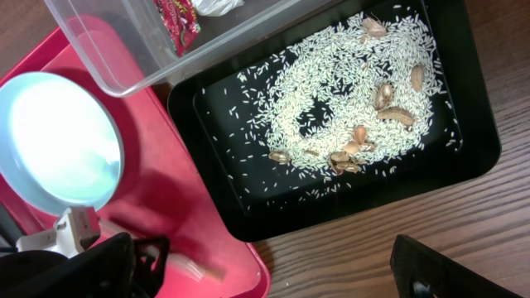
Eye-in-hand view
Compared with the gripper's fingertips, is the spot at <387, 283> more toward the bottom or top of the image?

bottom

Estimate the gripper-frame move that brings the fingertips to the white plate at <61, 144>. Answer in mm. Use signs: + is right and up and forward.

[-264, -68, 245]

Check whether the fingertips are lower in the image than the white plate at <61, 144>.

yes

